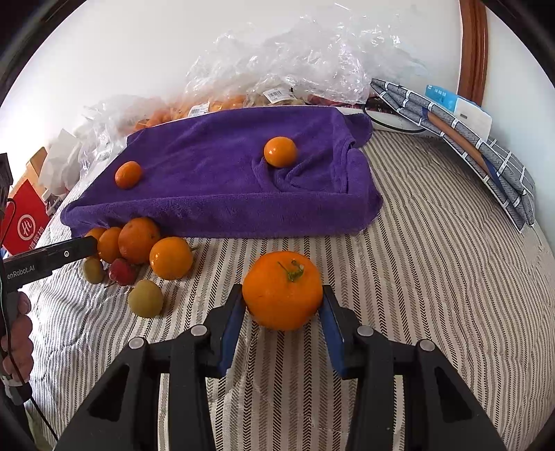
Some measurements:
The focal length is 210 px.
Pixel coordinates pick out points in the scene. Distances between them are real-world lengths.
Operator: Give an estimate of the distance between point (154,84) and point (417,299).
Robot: Around 62.6cm.
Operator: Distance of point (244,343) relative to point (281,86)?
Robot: Around 39.2cm.
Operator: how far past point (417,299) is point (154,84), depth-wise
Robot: Around 23.4cm.
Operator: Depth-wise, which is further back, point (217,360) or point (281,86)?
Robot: Point (281,86).
